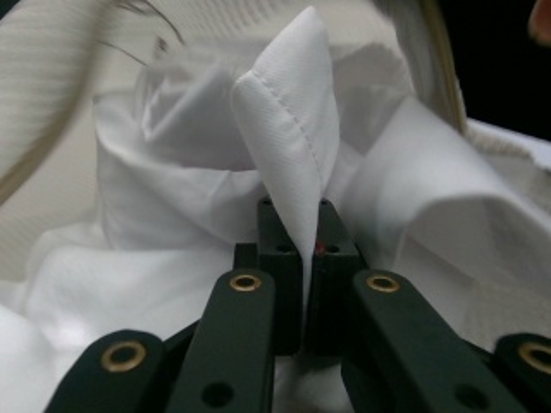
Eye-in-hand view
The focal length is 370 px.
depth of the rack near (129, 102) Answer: not in view
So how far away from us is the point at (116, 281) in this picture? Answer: roughly 0.131 m
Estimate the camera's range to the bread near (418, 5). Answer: not in this picture
